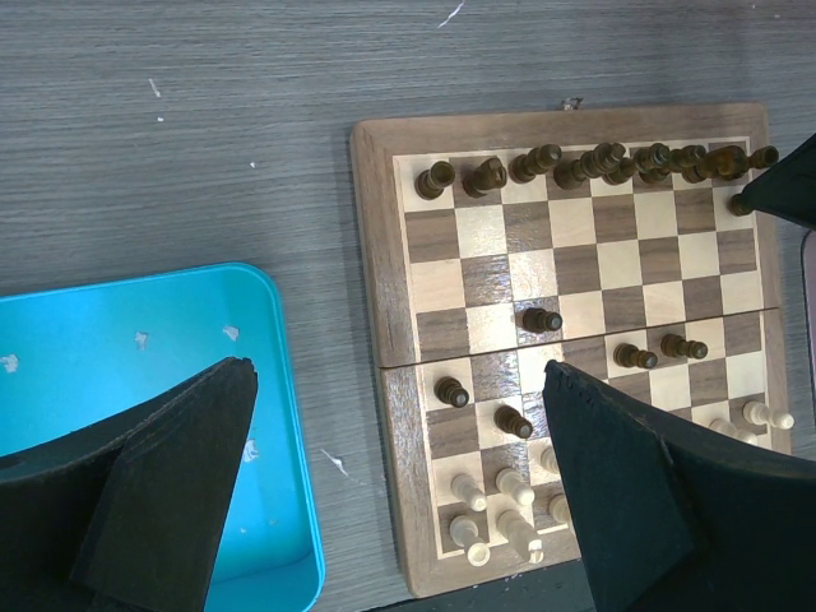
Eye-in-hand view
Would it be wrong to say the gripper is to the left of the board square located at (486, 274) in the wrist camera image? No.
Sweeping a ruler's edge bottom-to-top across the picture, which object does it meet first, the dark brown pawn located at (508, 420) or the board square? The dark brown pawn.
If an object sitting exactly at the photo's centre swapped places with the blue tray located at (86, 351), which way would that object move, left or right? Left.
With a gradient filter shading the lower part of the frame, which of the dark brown pawn or the board square receives heavier shading? The dark brown pawn.
In a left-right mirrored copy of this photo, which side shows the blue tray located at (86, 351), left or right? Right.
